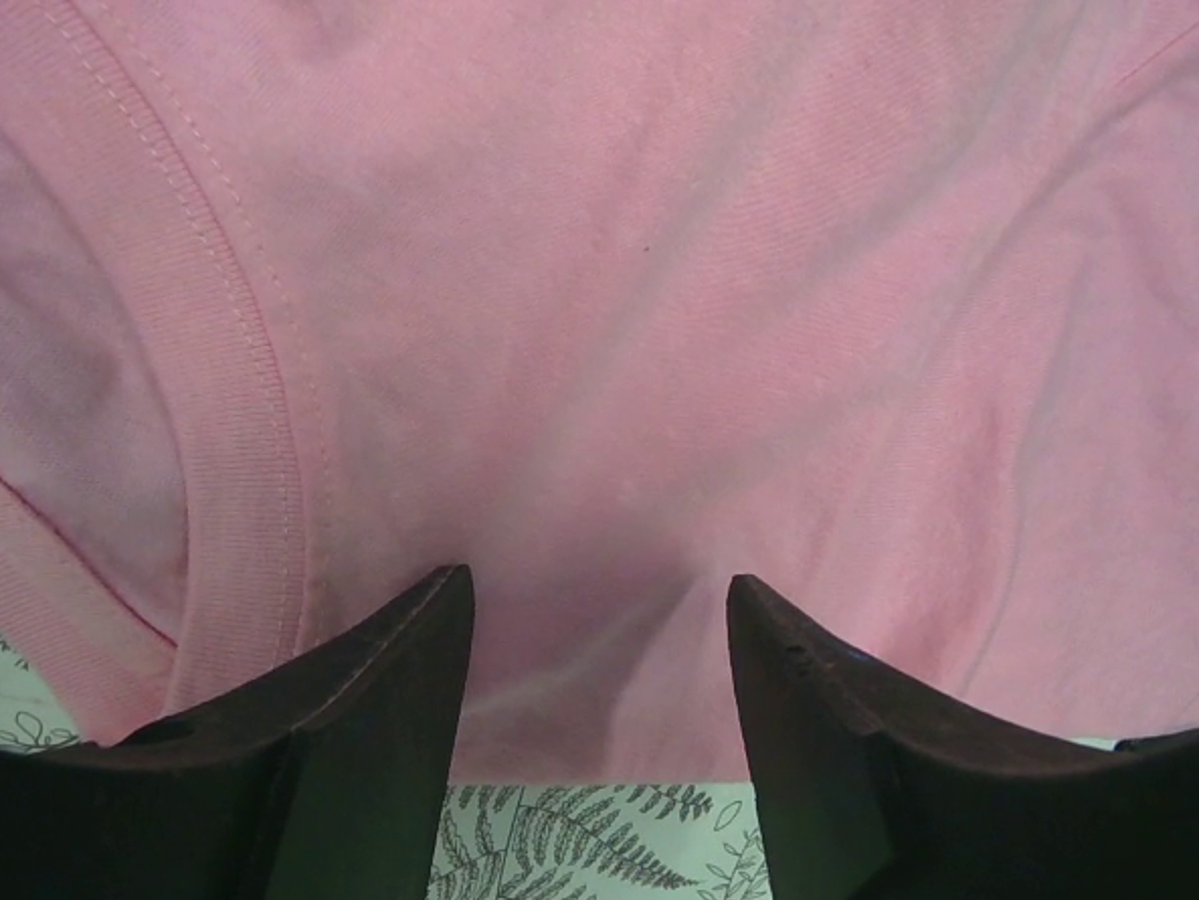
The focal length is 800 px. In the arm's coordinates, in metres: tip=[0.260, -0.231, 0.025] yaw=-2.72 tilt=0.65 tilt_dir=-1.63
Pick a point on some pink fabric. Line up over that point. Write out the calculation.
Pink fabric: pixel (615, 308)
Where the gripper would land: (585, 576)
Offset right in the picture: about 0.006 m
Offset up in the picture: about 0.051 m
Picture right, in the arm's axes = (cos(yaw), sin(yaw)) = (cos(-2.72), sin(-2.72)) = (-0.912, -0.409)
Picture up, in the arm's axes = (-sin(yaw), cos(yaw)) = (0.409, -0.912)
Move = offset right * picture right + offset up * picture up = 0.006 * (-0.912, -0.409) + 0.051 * (0.409, -0.912) = (0.015, -0.049) m
Target = tip + move = (0.260, -0.231) + (0.015, -0.049) = (0.275, -0.280) m
Distance to move = sqrt(0.015^2 + (-0.049)^2) = 0.051 m
Lined up already (within 0.02 m)? 0.051 >= 0.02, so no
